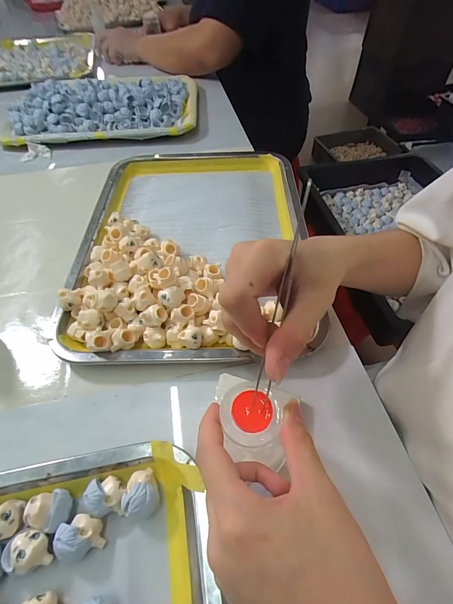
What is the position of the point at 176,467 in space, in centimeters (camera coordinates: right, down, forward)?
(-3.6, 11.9, 22.6)

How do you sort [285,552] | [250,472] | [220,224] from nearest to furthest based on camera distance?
[285,552] → [250,472] → [220,224]

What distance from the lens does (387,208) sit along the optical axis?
2.350 feet

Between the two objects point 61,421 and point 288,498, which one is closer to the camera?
point 288,498

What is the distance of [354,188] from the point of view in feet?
2.47

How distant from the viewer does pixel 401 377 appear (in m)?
0.24

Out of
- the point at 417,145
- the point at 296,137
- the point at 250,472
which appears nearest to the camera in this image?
the point at 250,472

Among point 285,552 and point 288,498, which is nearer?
point 285,552

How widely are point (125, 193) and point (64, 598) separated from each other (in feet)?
1.44

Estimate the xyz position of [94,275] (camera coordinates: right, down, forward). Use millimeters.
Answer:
(-128, -26, 305)

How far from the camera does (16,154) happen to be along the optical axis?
0.57 metres

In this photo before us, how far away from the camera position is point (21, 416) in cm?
26.9

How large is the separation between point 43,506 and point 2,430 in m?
0.09

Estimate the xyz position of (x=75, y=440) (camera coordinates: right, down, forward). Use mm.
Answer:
(-124, 113, 257)

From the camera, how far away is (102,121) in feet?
1.92

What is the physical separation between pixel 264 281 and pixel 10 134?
26.38 inches

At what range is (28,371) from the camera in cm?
29.5

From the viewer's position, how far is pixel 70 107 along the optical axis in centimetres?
60.7

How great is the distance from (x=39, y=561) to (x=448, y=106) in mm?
1840

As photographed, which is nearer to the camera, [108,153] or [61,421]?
[61,421]

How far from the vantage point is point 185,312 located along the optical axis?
0.947ft

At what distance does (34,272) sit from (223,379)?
0.908 feet

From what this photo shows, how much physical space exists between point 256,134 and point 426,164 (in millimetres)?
485
